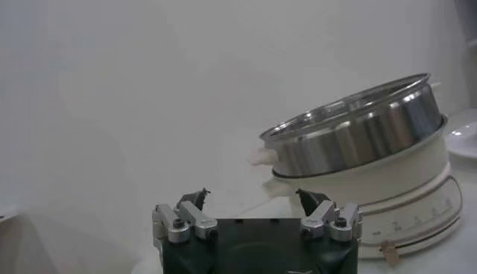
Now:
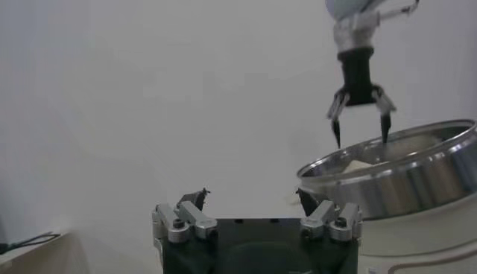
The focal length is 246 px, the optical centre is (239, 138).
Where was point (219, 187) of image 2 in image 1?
[184, 158]
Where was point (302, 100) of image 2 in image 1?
[267, 66]
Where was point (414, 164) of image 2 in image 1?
[371, 114]
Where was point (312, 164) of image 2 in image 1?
[276, 128]
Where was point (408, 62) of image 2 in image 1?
[370, 27]
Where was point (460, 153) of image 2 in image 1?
[412, 104]
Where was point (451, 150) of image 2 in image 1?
[404, 99]
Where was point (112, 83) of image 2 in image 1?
[55, 47]
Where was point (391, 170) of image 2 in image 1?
[350, 122]
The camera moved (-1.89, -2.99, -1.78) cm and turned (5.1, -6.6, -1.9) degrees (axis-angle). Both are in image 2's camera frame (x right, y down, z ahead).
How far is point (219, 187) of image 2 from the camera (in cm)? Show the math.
In image 1: (184, 158)
Lens distortion: small
Without the rotation = (184, 158) rotated by (-5.1, 6.6, 1.9) degrees = (212, 178)
Shift in y = 178 - 187 = -9 px, too small to triangulate
Estimated depth ≈ 72.6 cm
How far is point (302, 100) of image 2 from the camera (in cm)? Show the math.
In image 1: (267, 66)
Lens distortion: small
Without the rotation = (267, 66) rotated by (-5.1, 6.6, 1.9) degrees = (297, 89)
Shift in y = 89 - 100 = -11 px
Pixels from centre = 89 - 138 = -49 px
Depth = (focal length * move down - pixels from centre * move ahead) / shift = (246 * (-2.99) - (-49) * (-1.78)) / (-11) = (-735.54 - 87.22) / (-11) = -822.76 / (-11) = 74.8 cm
